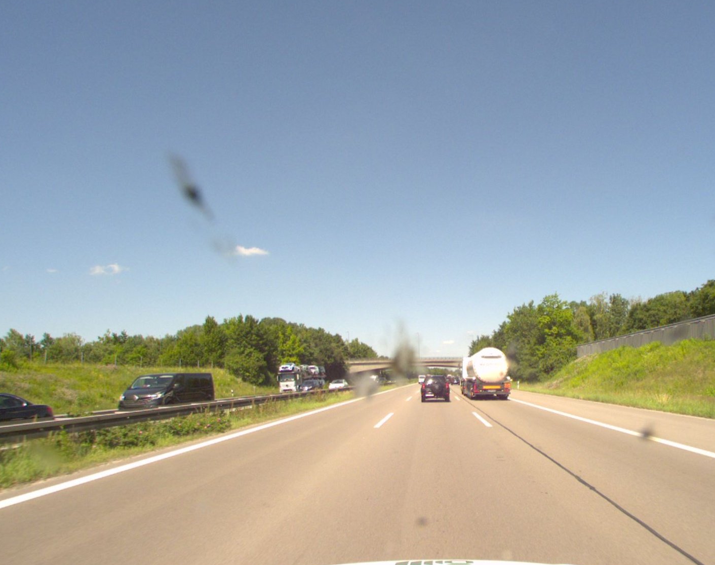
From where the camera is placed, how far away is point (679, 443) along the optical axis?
9.66 metres

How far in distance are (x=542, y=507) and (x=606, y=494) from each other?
1025 millimetres

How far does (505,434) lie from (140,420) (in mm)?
9311

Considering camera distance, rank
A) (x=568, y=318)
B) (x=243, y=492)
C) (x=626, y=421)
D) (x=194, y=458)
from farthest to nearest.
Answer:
(x=568, y=318) > (x=626, y=421) > (x=194, y=458) > (x=243, y=492)

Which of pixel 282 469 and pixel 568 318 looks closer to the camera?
pixel 282 469

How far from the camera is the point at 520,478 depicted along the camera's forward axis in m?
6.71

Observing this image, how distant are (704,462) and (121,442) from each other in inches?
465

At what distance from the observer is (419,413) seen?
65.6 ft

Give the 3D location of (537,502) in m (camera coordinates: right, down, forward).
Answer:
(2.17, 2.58, 5.32)

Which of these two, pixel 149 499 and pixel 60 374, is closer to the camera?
pixel 149 499

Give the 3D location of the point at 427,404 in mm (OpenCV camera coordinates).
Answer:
(3922, 6584, 26080)

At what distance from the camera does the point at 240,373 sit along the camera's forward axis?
8162cm

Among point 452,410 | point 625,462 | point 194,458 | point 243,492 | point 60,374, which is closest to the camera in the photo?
point 243,492

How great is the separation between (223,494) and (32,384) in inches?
1685

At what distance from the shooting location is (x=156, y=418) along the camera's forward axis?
13657 millimetres

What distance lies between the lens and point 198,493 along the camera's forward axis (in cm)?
669

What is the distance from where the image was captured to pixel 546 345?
6291 cm

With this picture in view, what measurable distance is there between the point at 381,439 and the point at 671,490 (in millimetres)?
7175

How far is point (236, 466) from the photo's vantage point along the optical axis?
8.48m

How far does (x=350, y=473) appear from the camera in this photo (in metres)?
7.56

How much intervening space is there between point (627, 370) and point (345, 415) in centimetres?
2752

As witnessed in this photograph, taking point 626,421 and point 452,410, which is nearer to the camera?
point 626,421

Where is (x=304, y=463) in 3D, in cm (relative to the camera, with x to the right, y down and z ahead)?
(-91, 316, 848)
